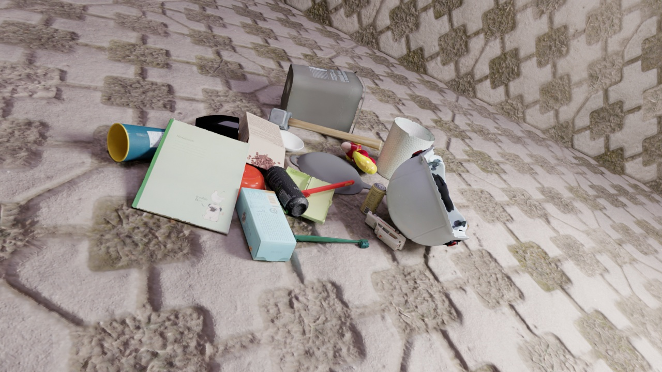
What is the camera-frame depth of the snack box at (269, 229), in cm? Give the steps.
Opposite edges: (253, 188), (278, 261)
Physical span parallel to the image plane ≈ 15.3 cm
Span in the image = √((278 − 253)² + (261 − 188)²) = 77 px
Focal length ≈ 470 px
Distance = focal length × physical span / span in the image = 470 × 15.3 / 77 = 93.4 cm
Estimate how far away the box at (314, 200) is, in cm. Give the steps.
Opposite edges: (285, 170), (334, 190)
Physical span parallel to the image plane ≈ 12.5 cm
Span in the image = √((334 − 285)² + (190 − 170)²) = 53 px
Distance = focal length × physical span / span in the image = 470 × 12.5 / 53 = 110.8 cm
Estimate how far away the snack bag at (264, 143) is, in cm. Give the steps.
Opposite edges: (261, 118), (261, 168)
Physical span parallel to the image plane ≈ 12.4 cm
Span in the image = 168 − 118 = 50 px
Distance = focal length × physical span / span in the image = 470 × 12.4 / 50 = 116.6 cm
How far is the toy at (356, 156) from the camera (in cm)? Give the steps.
Opposite edges: (344, 142), (373, 174)
Physical span parallel to the image plane ≈ 12.6 cm
Span in the image = √((373 − 344)² + (174 − 142)²) = 43 px
Distance = focal length × physical span / span in the image = 470 × 12.6 / 43 = 137.7 cm
